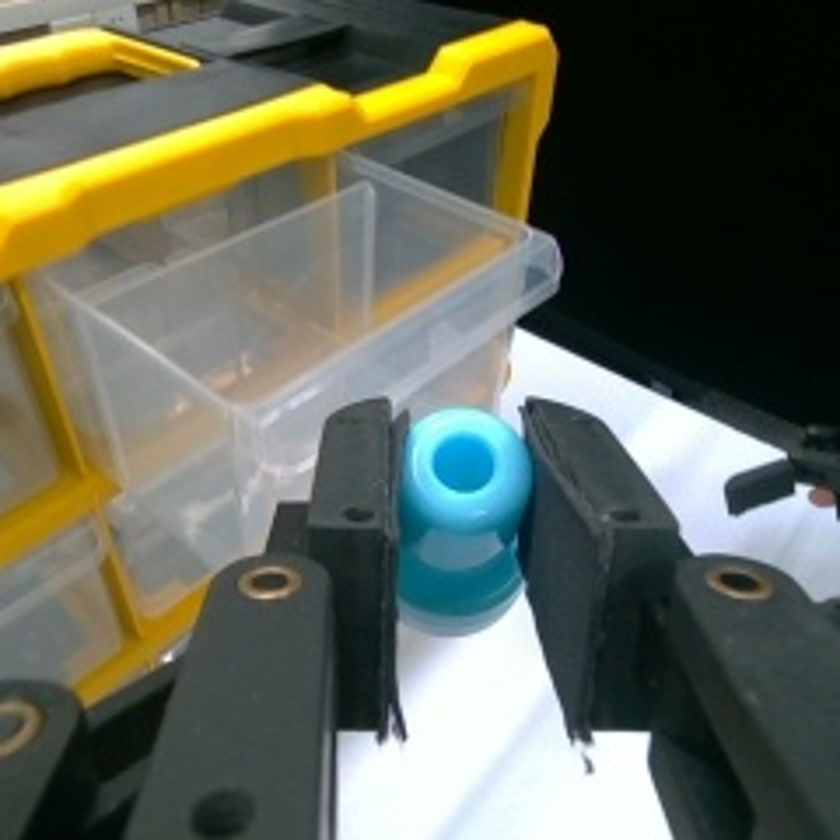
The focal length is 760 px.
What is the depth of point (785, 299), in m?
1.052
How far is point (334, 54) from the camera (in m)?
0.320
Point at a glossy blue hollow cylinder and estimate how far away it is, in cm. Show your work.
Position in the image: (467, 463)
Opposite edges: (465, 407), (465, 631)
Apparent size = 631 - 407 = 224 px
Real size ~ 3.0 cm
Distance = focal length * real size / apparent size = 760 * 3.0 / 224 = 10.2 cm
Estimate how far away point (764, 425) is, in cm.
116.6
